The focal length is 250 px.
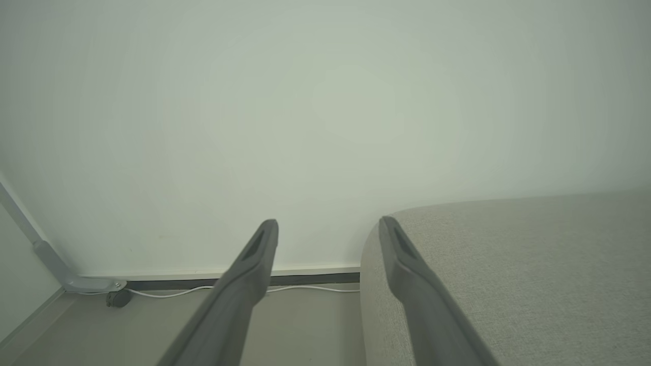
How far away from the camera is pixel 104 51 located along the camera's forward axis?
1.569 feet

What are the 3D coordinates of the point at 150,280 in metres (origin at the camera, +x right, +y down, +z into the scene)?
(-0.572, 0.255, 0.806)

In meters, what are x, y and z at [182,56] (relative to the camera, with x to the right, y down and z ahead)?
(-0.281, -0.289, 0.484)

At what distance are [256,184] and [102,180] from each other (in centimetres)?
40.5

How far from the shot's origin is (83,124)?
1.827 ft

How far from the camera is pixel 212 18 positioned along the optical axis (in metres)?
0.451

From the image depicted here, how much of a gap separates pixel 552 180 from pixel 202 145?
84.5 centimetres

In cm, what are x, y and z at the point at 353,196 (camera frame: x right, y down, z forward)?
(7.1, -1.5, 63.8)

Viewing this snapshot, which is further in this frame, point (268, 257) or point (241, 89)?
point (241, 89)

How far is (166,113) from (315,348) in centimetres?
64.9

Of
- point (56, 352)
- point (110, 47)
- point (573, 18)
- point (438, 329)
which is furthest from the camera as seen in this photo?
point (56, 352)

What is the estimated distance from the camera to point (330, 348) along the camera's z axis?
607 millimetres

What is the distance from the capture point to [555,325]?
0.230 metres

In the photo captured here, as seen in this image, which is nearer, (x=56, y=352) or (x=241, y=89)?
(x=241, y=89)

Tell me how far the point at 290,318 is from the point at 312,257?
17.7 centimetres

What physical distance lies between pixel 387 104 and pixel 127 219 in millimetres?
757

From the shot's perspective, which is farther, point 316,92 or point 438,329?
point 316,92

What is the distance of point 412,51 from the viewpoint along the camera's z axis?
46.8 centimetres

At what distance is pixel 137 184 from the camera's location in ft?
2.087

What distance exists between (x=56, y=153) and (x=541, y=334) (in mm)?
982

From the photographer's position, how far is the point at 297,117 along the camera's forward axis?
0.540m

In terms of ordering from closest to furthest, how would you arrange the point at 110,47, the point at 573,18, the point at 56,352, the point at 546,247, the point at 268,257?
the point at 268,257
the point at 546,247
the point at 573,18
the point at 110,47
the point at 56,352

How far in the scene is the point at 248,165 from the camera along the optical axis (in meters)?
0.602
